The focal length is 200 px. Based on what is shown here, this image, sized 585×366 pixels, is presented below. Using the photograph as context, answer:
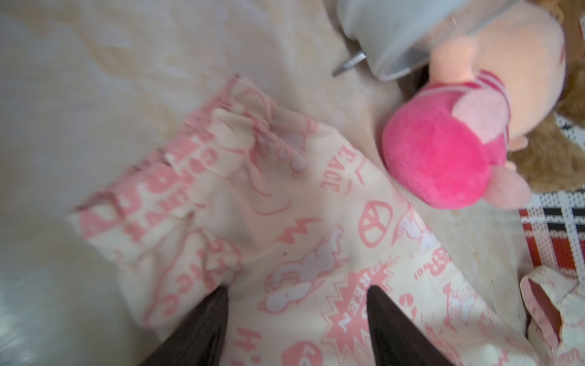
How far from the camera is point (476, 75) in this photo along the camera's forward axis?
14.4cm

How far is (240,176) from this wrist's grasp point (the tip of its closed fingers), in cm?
6.0

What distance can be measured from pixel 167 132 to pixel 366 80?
0.150 meters

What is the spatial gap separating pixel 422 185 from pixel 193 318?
15.4 centimetres

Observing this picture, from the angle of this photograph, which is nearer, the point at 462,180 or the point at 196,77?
the point at 196,77

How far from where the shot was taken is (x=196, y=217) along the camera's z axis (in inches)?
3.49

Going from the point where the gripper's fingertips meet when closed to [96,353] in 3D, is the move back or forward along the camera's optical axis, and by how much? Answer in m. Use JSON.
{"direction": "back", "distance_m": 0.024}

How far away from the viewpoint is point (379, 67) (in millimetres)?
135

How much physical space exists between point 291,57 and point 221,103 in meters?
0.060

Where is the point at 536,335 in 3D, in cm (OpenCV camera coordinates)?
(37.2, 22.4, 31.7)

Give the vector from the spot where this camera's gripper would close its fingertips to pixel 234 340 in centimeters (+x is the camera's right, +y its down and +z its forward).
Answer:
(-2.7, 1.6, -0.4)

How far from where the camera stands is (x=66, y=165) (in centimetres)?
7.2

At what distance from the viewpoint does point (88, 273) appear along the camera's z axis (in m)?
0.071

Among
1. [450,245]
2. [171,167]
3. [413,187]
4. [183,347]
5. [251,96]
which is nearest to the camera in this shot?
[183,347]

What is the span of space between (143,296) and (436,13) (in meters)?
0.166

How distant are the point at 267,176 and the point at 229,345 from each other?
0.074 m

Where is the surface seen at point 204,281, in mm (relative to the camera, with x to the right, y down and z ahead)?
(-37, 39, 84)

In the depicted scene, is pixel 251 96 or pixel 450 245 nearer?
pixel 251 96

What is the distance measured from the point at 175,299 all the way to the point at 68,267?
0.035m

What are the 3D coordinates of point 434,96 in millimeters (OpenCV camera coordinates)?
(94, -54, 139)

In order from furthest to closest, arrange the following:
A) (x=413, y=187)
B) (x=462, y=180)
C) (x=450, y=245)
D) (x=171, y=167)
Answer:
(x=450, y=245), (x=413, y=187), (x=462, y=180), (x=171, y=167)

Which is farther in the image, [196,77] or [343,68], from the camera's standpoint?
[343,68]

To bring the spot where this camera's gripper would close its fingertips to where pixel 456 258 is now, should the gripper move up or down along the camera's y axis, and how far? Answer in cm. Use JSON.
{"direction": "down", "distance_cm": 3.1}

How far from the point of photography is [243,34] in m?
0.117

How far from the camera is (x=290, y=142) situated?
121 mm

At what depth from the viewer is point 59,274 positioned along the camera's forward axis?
2.64 inches

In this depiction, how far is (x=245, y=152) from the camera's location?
106 mm
